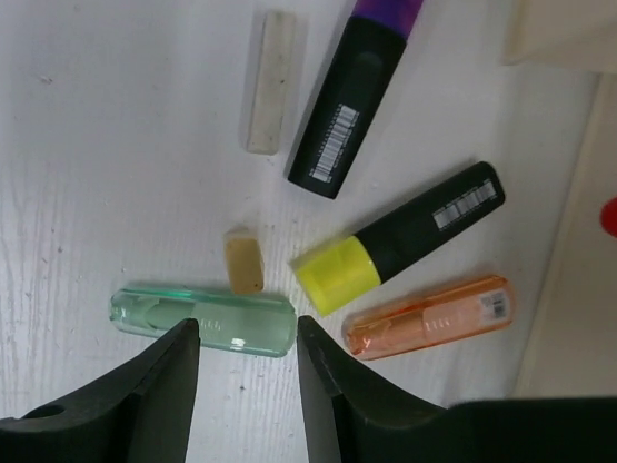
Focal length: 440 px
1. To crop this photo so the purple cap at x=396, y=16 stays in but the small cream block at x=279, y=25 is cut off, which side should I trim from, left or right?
left
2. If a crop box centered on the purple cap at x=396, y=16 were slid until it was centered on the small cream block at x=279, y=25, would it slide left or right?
left
